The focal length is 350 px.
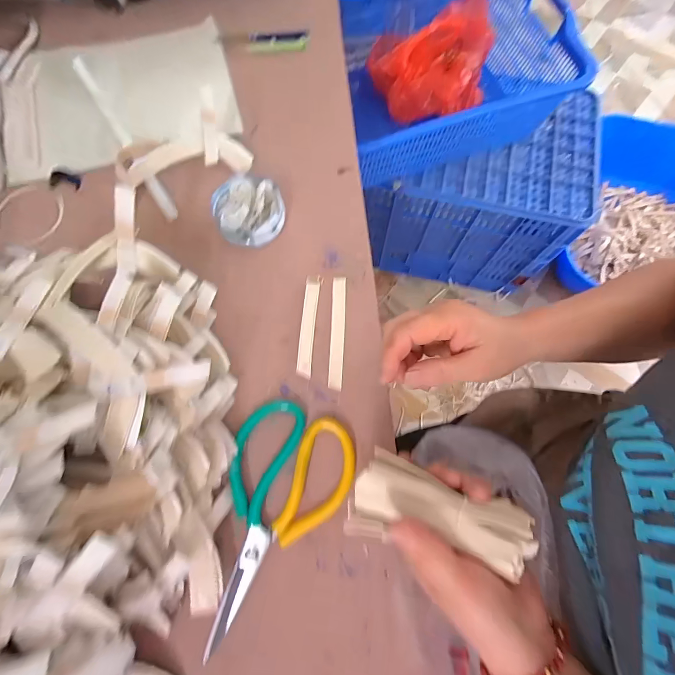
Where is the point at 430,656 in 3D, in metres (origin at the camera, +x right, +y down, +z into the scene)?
(0.066, 0.226, 0.246)

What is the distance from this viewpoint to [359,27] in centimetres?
79.4

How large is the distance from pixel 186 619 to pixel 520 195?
89.9 cm

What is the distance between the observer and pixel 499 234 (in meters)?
0.854

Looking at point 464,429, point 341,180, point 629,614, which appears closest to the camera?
point 629,614

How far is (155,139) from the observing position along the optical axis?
1.285 ft

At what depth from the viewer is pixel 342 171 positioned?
15.43 inches

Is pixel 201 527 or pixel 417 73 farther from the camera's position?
pixel 417 73

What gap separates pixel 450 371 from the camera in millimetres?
259

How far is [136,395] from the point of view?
23.5 centimetres

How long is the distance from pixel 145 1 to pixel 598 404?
2.479 feet

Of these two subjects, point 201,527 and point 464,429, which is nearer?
point 201,527

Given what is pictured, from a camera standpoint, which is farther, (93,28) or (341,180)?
(93,28)

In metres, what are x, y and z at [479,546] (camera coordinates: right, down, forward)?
(0.091, 0.135, 0.223)

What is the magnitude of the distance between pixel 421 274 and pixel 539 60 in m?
0.557

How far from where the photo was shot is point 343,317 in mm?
349

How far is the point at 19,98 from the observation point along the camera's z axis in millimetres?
388

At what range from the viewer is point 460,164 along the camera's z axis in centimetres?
77.2

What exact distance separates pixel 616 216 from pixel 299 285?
124.0cm

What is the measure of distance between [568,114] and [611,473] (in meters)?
0.944

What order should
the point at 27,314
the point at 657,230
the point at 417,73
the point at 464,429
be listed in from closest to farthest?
the point at 27,314
the point at 464,429
the point at 417,73
the point at 657,230

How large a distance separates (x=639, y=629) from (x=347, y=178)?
1.364 feet

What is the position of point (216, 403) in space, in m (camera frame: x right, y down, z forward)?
(-0.102, 0.055, 0.290)
